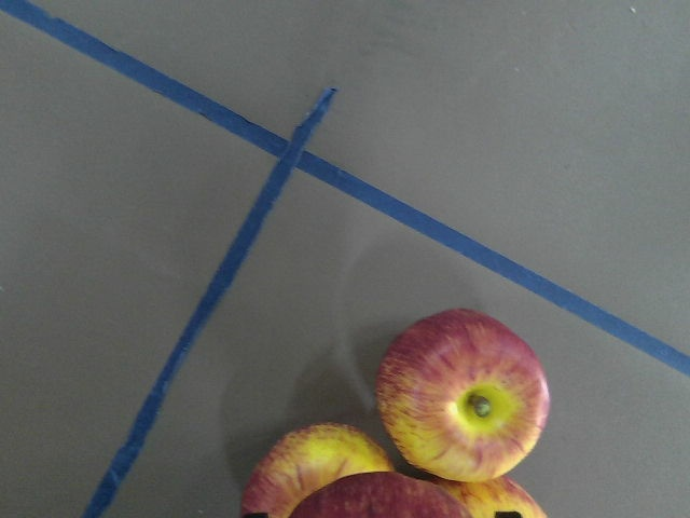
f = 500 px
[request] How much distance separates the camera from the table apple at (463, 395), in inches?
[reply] The depth is 7.9 inches.
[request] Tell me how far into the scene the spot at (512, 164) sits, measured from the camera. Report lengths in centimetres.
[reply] Depth: 26.2 centimetres.
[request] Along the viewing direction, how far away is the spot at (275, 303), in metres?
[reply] I'd estimate 0.249 metres.
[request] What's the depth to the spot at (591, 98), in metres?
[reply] It's roughly 0.267 metres from the lens.
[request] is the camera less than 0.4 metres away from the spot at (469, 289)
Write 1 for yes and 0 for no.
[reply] 1
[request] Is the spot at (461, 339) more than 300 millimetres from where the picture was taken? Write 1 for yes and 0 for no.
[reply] 0
